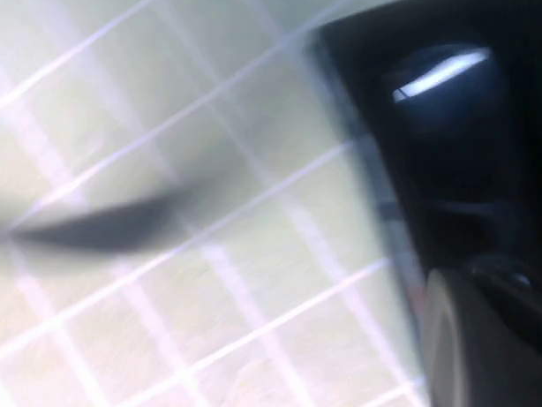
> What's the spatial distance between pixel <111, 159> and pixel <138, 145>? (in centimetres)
approx 1.3 centimetres
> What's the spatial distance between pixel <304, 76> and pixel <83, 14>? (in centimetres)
approx 10.3 centimetres
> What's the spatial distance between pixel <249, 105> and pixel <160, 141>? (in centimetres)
approx 4.2 centimetres
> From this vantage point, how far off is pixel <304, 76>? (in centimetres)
The depth is 22.8 centimetres.
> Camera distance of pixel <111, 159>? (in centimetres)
Around 23.4 centimetres.
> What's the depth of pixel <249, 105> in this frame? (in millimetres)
Roughly 229 millimetres.
